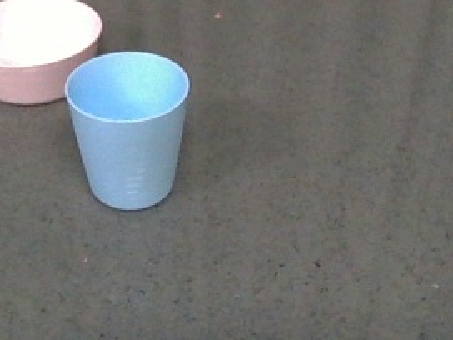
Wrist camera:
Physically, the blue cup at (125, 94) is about 0.10 m in length.
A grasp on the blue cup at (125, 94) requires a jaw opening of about 0.06 m.
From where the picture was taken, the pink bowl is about 0.59 m away.
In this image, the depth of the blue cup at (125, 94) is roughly 0.45 m.
